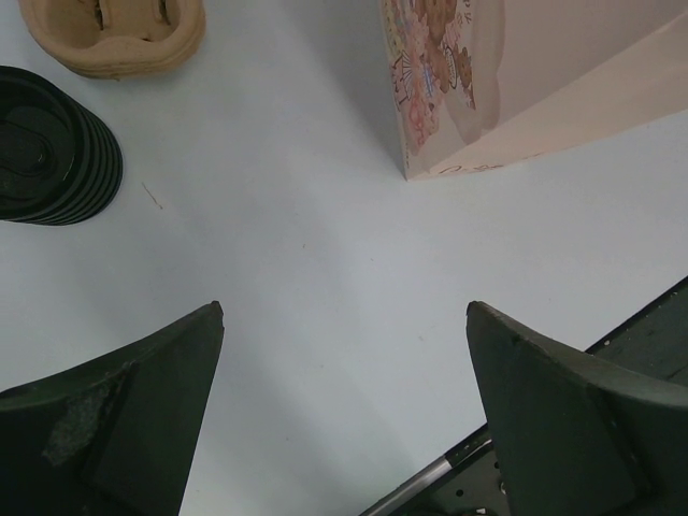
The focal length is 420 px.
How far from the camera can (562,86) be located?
129 millimetres

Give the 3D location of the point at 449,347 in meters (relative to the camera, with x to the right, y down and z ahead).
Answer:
(0.087, 0.074, 0.358)

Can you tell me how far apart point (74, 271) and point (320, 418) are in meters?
0.227

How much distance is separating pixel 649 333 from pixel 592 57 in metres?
0.352

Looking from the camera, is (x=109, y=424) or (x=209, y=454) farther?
(x=209, y=454)

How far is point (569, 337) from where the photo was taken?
1.210 ft

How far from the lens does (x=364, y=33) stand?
0.338 meters

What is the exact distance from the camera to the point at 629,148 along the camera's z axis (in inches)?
14.42

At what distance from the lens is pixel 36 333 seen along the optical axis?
0.321 metres

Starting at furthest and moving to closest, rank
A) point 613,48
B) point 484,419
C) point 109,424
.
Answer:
point 484,419, point 613,48, point 109,424

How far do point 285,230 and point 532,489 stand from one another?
0.889ft

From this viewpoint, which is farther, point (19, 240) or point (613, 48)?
point (19, 240)

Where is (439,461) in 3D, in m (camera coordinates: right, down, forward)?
(0.079, 0.174, 0.362)

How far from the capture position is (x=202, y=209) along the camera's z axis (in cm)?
33.1

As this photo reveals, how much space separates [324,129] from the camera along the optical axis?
0.338 metres

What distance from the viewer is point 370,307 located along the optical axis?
350 mm

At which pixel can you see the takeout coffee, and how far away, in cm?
(49, 145), 26.4 cm

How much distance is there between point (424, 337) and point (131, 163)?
0.273 metres
